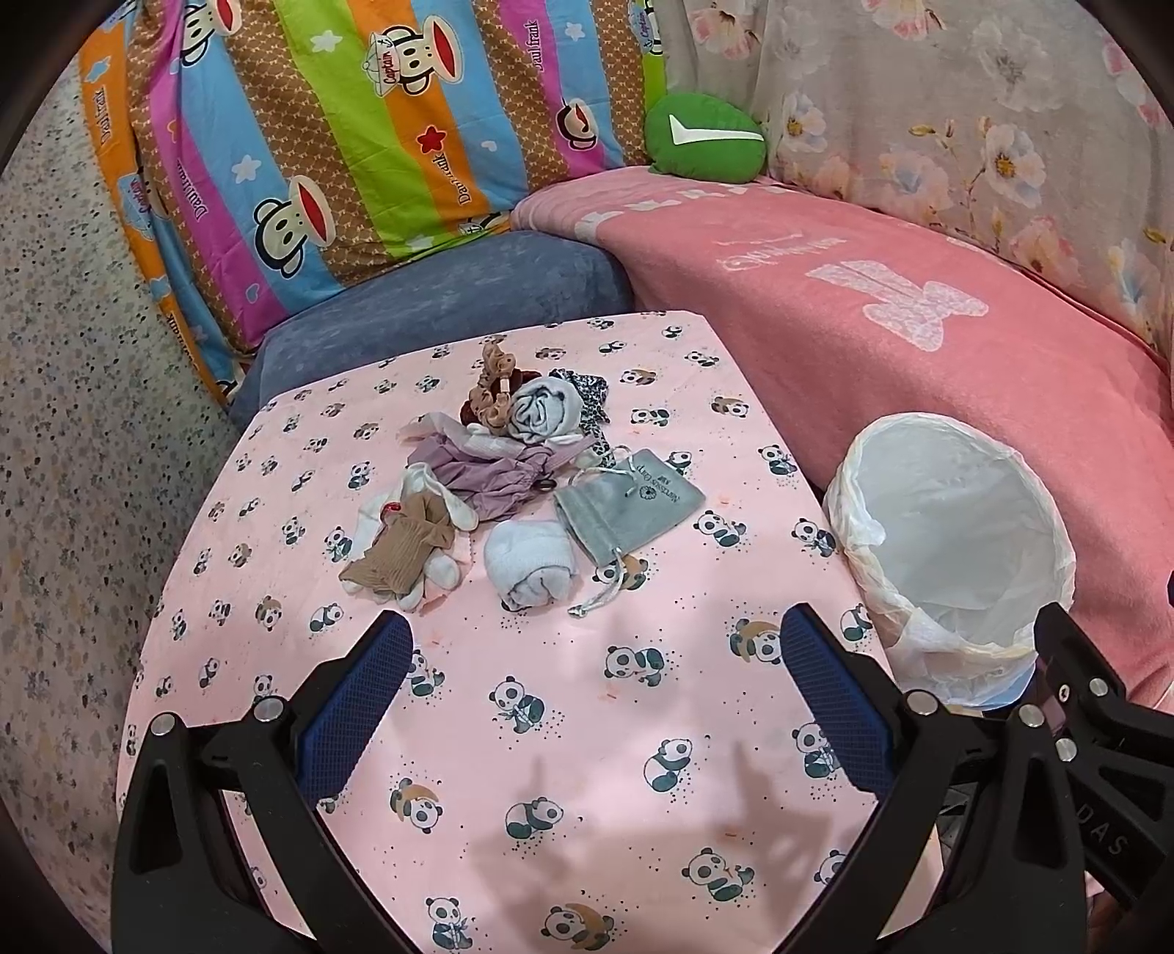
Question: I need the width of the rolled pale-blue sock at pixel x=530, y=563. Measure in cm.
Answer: Around 5.7 centimeters across.

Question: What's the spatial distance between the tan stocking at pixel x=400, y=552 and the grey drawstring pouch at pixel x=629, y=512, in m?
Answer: About 0.162 meters.

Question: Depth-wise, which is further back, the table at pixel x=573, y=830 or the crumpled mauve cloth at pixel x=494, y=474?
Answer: The crumpled mauve cloth is deeper.

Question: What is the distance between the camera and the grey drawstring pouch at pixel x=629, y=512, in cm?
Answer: Its depth is about 32.0 centimeters.

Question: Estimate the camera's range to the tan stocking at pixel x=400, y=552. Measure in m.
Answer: Maybe 0.283 meters.

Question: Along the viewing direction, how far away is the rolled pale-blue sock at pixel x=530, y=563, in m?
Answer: Looks like 0.260 meters.

